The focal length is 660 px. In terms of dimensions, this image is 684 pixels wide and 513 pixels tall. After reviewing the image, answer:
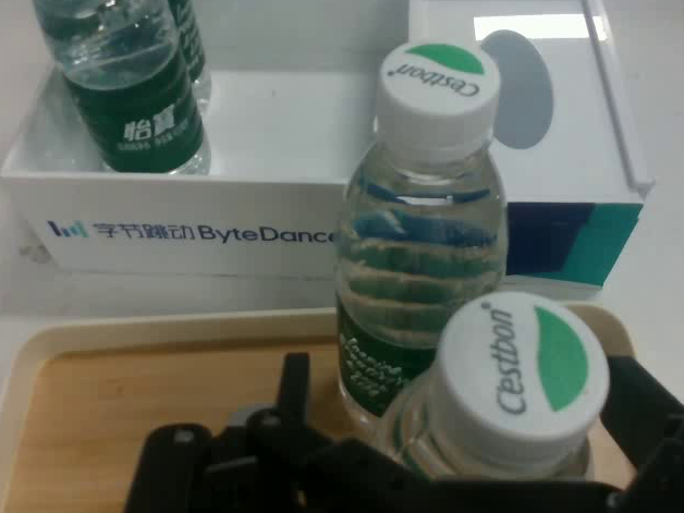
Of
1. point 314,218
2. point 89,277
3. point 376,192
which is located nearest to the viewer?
point 376,192

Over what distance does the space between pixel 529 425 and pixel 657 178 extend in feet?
1.04

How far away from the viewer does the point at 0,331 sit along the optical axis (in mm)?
352

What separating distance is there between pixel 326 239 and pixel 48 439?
16.3 cm

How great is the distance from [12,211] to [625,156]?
343mm

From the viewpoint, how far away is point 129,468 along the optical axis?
30.7 cm

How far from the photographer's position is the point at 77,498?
300mm

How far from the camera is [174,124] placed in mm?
354

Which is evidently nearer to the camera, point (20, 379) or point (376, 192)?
point (376, 192)

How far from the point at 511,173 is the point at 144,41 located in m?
0.18

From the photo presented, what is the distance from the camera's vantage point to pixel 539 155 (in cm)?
31.8

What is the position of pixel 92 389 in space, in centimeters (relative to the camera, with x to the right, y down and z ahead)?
(-12.4, 6.6, 32.9)

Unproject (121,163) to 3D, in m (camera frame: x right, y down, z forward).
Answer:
(-0.121, -0.051, 0.364)

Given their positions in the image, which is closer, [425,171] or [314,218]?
[425,171]

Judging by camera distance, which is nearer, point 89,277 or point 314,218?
point 314,218

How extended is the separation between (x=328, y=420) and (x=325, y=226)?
0.09 metres

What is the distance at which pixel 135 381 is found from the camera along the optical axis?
13.03 inches

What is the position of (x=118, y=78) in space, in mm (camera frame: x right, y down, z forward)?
(-107, -85, 319)

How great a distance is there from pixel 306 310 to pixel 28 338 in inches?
5.42

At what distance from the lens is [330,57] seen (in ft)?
1.53

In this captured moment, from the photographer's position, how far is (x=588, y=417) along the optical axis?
0.13m

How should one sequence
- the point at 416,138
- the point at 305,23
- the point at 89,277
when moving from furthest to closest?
the point at 305,23 > the point at 89,277 > the point at 416,138

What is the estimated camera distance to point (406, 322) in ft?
0.74
